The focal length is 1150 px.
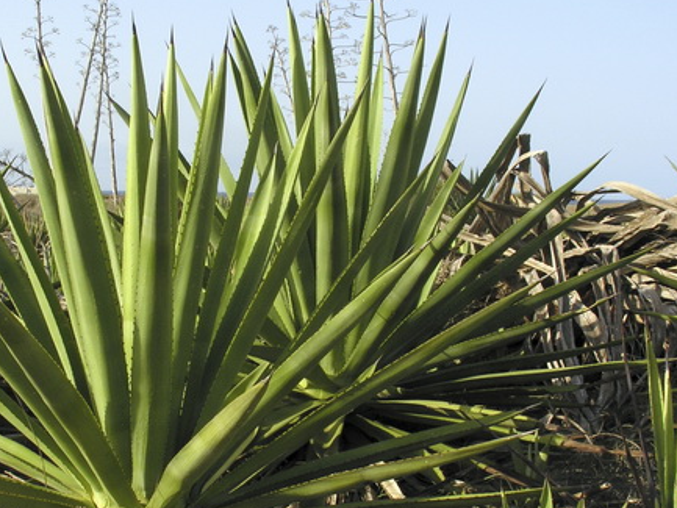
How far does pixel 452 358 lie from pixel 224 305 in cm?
117

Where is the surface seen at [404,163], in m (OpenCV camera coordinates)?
(0.24, -0.34, 4.40)

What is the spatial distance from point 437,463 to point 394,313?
2.96 ft

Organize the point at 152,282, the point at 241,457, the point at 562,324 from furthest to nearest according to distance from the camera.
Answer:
the point at 562,324, the point at 241,457, the point at 152,282

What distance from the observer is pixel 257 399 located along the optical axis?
2.63 m

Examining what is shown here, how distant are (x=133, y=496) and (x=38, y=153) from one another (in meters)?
0.95

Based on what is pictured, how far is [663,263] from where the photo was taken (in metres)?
6.01

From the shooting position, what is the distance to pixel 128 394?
10.0ft

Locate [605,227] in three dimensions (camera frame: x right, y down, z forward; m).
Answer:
(1.37, -0.13, 6.08)

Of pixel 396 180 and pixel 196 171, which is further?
pixel 396 180

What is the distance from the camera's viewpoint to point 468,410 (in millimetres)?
4051

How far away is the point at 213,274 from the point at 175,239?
0.17m

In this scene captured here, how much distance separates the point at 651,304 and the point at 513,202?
2.86ft

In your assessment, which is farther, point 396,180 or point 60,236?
point 396,180

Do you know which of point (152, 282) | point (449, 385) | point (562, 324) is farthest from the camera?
point (562, 324)

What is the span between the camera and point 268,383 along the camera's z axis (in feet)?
9.10

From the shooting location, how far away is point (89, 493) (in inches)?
124

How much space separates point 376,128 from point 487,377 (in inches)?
41.8

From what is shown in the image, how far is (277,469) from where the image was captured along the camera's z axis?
13.5ft

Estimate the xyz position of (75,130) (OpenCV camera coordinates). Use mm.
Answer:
(-687, -324, 2993)

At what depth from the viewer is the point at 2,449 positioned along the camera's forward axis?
3253 mm

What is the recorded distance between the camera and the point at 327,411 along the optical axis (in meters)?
3.20

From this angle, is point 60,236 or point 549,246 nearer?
point 60,236
